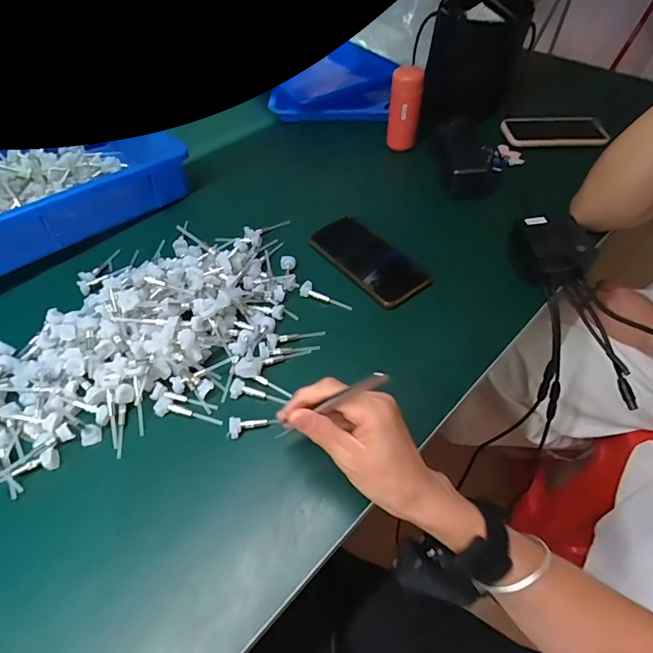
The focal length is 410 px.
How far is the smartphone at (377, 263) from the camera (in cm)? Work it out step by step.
Opposite edges: (327, 224), (412, 297)
Actual size across the line of sight ~ 14.4 cm
Size in pixels = sqrt((412 - 327)**2 + (297 - 224)**2) = 112 px
Distance = focal length * actual size / size in pixels = 410 * 14.4 / 112 = 52.7 cm
